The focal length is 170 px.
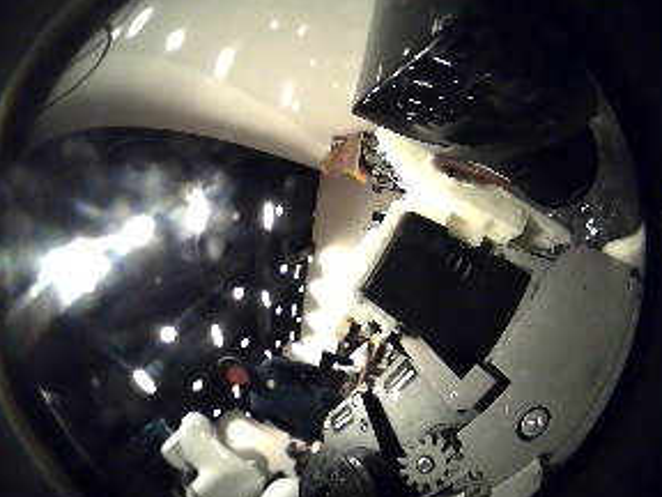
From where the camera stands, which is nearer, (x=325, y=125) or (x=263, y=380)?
(x=263, y=380)

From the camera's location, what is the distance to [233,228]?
11.768 ft

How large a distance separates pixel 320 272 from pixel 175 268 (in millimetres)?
4935

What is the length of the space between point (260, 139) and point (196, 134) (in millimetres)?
1142

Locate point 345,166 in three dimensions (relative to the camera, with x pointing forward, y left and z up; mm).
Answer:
(1907, -177, 952)

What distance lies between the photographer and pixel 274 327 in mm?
5827

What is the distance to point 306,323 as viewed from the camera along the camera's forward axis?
23.726 ft

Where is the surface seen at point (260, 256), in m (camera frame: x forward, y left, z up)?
(4.599, 1.943, -0.221)

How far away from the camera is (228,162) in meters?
3.003

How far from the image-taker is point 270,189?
429.2 cm

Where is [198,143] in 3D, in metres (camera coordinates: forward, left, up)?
(2.276, 2.334, 1.877)

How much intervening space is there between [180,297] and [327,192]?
5502 millimetres

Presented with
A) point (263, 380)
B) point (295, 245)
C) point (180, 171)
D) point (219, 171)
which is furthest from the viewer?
point (295, 245)

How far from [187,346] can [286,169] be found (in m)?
5.224

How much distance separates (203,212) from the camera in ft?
8.340

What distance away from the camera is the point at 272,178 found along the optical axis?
168.11 inches

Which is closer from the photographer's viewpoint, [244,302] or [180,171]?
[180,171]

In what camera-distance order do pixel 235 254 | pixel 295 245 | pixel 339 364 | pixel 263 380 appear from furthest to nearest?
pixel 295 245 > pixel 235 254 > pixel 339 364 > pixel 263 380

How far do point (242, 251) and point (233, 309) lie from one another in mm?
1575

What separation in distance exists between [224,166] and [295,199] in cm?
263.3

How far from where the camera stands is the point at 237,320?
4244 mm

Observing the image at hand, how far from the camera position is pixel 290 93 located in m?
1.058

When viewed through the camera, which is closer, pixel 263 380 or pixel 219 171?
pixel 263 380
